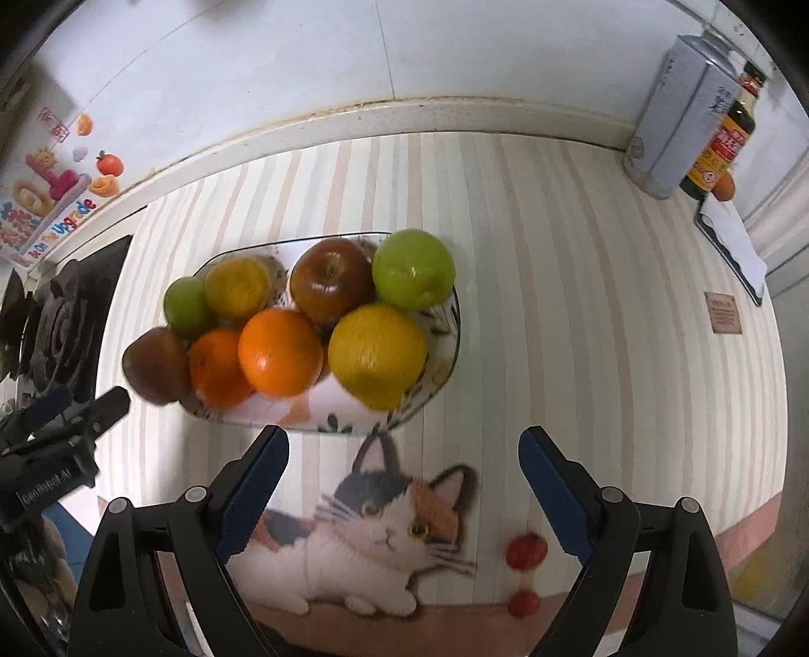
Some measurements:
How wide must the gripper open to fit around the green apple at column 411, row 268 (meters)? 0.053 meters
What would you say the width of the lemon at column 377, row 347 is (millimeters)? 59 millimeters
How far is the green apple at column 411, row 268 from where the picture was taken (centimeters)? 18.9 centimeters
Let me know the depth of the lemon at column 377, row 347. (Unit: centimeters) 17.8 centimeters
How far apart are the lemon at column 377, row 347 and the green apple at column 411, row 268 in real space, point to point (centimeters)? 5.4 centimeters
